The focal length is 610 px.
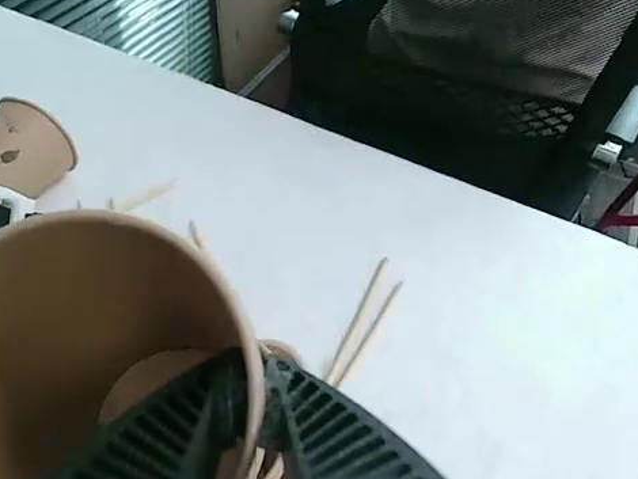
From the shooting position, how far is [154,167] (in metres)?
0.526

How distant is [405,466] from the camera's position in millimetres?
96

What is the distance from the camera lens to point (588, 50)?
2.360 ft

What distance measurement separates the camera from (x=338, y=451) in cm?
9.9

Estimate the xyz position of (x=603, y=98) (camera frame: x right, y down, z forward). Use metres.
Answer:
(0.317, -0.157, 0.728)

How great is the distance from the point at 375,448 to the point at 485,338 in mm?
373

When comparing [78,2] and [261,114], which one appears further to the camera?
[78,2]

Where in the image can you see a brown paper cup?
(34,368)

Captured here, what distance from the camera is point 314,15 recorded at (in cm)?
85.0

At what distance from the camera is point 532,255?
0.513 meters

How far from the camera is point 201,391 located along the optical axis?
11.3 centimetres

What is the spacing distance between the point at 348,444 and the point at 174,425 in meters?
0.030

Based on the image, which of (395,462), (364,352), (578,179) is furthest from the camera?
(578,179)

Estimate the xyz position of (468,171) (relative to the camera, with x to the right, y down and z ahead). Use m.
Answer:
(0.202, -0.091, 0.860)

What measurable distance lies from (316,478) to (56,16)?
102.8 cm

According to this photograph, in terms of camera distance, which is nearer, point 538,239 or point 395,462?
point 395,462

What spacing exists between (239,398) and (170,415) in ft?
0.059

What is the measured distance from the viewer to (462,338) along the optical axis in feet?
1.482
